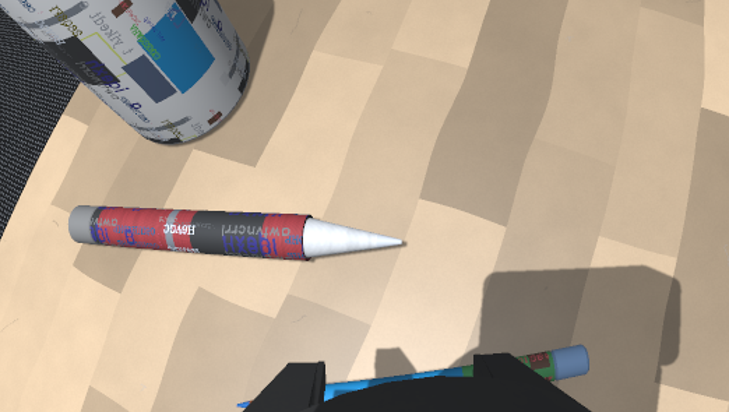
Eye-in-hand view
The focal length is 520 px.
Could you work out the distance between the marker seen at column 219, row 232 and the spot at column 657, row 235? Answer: 0.17 meters
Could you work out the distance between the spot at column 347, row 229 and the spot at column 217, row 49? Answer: 0.09 meters
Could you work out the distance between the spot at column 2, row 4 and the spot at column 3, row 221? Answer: 1.51 meters
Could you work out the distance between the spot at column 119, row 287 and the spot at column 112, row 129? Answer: 0.08 meters
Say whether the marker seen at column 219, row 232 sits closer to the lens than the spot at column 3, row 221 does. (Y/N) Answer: Y
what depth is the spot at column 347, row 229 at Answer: 0.19 meters
